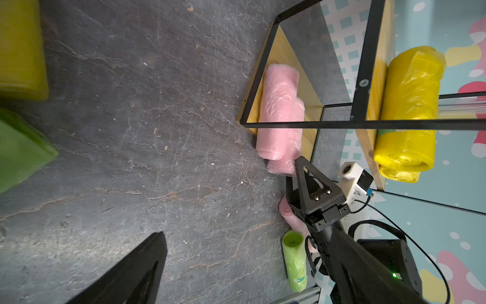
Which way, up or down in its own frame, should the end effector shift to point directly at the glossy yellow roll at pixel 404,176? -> down
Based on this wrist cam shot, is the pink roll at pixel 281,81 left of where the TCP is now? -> nope
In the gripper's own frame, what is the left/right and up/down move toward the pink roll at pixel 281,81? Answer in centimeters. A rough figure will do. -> 5 centimeters right / 6 centimeters up
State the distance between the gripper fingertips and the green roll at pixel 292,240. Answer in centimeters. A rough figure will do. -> approximately 37 centimeters
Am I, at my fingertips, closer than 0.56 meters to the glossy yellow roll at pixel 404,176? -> yep
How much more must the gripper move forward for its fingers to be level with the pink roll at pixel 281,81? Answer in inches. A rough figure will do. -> approximately 8 inches
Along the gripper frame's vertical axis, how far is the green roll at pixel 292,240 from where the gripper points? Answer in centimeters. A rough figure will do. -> 28 centimeters down
